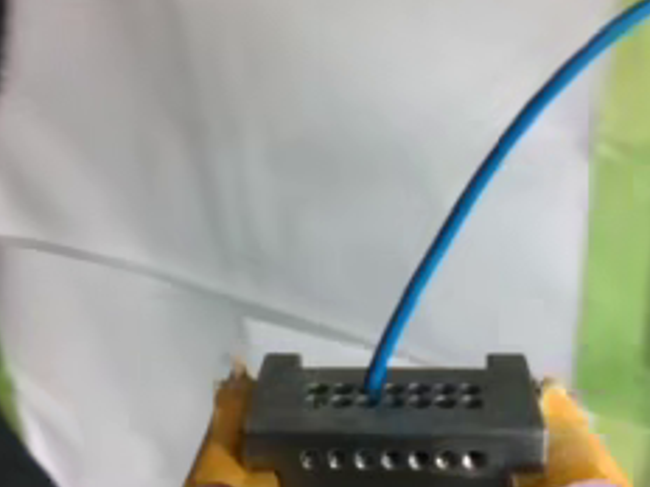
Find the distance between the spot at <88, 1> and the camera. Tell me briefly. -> Seen from the camera, the spot at <88, 1> lies at a depth of 43.8 cm.
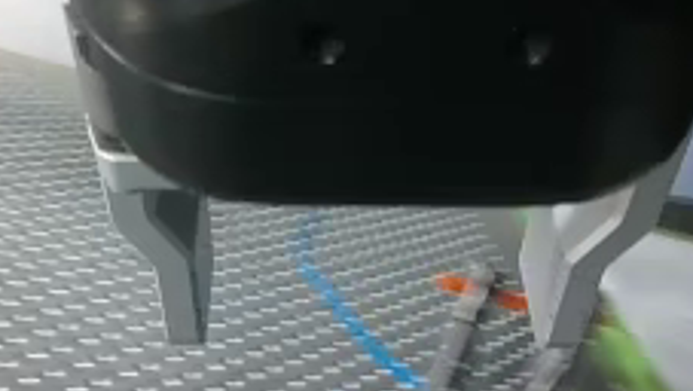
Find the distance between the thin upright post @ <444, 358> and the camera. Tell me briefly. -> Seen from the camera, the thin upright post @ <444, 358> lies at a depth of 20.6 cm.
